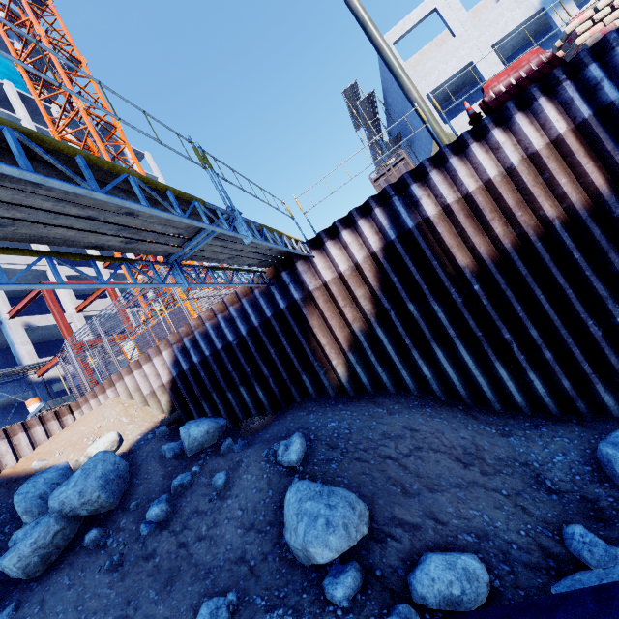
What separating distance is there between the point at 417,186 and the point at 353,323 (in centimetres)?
375

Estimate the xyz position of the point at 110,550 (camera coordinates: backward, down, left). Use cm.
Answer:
(-600, 468, 385)

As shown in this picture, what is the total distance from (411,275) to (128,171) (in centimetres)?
643

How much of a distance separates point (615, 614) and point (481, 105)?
363 inches

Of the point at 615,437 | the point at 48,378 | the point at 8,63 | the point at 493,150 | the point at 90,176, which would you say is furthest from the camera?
the point at 8,63

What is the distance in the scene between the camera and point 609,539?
4711 mm

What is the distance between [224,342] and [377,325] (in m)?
4.72

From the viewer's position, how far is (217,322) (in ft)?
31.8

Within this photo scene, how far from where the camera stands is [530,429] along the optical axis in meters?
6.77

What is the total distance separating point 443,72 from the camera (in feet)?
60.8

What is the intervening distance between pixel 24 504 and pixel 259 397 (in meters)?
5.96

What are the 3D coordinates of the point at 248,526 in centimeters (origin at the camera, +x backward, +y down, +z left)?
(-558, 392, 111)

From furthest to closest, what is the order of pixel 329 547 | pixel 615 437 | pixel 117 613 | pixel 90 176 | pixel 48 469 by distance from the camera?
pixel 48 469, pixel 615 437, pixel 117 613, pixel 329 547, pixel 90 176

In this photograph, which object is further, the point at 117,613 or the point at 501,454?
the point at 501,454

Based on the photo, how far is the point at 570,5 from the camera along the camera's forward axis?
16500 mm

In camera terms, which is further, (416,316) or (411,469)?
(416,316)

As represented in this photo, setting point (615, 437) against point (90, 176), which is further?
point (615, 437)

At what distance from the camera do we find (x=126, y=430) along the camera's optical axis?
31.8 ft

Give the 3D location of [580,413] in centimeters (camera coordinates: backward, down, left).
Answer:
(-689, 231, -604)

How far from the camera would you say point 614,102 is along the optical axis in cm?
628

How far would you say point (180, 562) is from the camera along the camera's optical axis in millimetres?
5488

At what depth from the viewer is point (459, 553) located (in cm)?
443

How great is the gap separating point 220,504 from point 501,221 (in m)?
8.66
